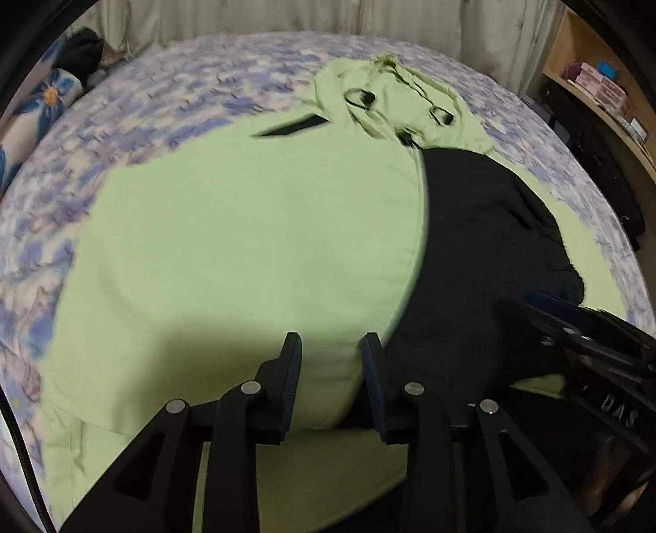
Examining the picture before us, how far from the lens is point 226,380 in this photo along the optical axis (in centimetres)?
10.3

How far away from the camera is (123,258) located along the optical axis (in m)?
0.115

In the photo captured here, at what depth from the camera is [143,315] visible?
10.4 centimetres

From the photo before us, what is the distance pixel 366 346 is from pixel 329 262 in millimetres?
51

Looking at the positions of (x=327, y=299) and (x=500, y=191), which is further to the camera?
(x=500, y=191)

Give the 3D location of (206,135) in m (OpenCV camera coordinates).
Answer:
(-0.117, -0.138, 0.197)

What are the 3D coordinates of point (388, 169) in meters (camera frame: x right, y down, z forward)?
(0.047, -0.082, 0.174)

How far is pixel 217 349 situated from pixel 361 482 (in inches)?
3.53

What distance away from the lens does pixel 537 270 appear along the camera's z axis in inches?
5.65

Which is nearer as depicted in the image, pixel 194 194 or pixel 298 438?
pixel 298 438

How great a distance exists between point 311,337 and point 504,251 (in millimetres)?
140

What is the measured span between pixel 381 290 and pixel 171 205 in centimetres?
14.1

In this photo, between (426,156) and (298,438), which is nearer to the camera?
(298,438)

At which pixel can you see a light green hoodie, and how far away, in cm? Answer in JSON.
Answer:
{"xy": [254, 245], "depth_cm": 13.6}

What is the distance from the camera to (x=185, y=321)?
4.29 inches

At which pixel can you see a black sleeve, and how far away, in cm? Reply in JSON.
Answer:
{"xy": [484, 245], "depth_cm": 14.1}

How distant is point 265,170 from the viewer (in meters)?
0.162

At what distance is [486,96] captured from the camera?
0.419m

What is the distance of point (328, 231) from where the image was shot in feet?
0.481
